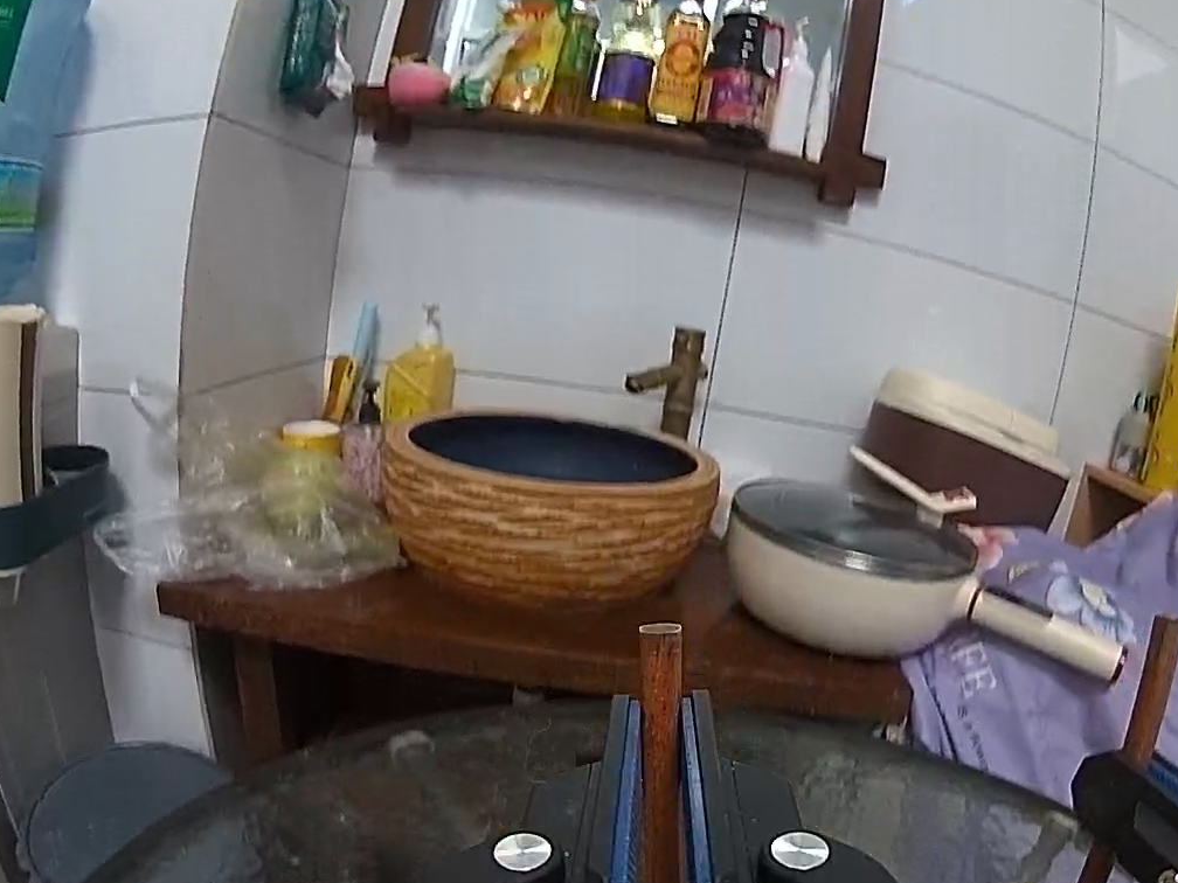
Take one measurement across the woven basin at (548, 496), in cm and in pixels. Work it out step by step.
Actual size ≈ 34.1 cm
Opposite edges: (381, 488), (702, 537)
Size in the image = √((702 − 381)² + (537 − 488)²) = 325 px
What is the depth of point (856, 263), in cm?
100.5
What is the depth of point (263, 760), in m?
0.701
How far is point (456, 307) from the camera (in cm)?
99.2
